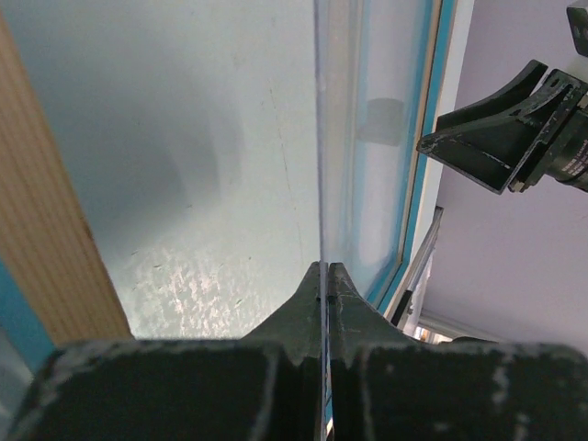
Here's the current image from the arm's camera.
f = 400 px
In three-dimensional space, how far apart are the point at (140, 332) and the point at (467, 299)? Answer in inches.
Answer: 32.3 in
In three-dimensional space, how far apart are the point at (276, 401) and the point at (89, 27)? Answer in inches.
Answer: 3.3 in
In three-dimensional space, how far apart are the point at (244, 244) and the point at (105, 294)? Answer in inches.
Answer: 2.6 in
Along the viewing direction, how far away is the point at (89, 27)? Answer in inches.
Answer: 3.3 in
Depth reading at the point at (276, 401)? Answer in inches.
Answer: 1.4 in
